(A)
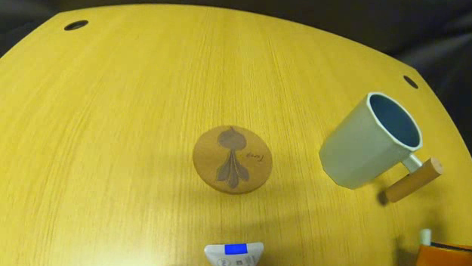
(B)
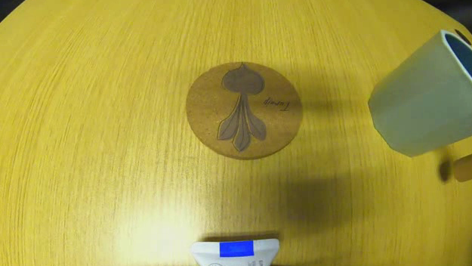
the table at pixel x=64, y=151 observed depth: 14.5 centimeters
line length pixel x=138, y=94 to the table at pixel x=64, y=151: 7.4 centimeters
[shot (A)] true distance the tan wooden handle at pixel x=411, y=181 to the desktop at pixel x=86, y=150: 32.8 centimeters
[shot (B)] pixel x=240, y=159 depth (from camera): 15.3 centimeters
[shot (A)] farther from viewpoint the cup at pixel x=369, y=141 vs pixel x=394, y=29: pixel x=394, y=29
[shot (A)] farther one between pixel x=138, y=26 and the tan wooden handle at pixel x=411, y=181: pixel x=138, y=26
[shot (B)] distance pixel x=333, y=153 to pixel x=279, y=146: 4.0 centimeters
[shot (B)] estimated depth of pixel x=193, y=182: 14.4 centimeters
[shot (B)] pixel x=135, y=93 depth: 16.6 centimeters
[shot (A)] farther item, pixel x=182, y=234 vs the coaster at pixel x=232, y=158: the coaster at pixel x=232, y=158
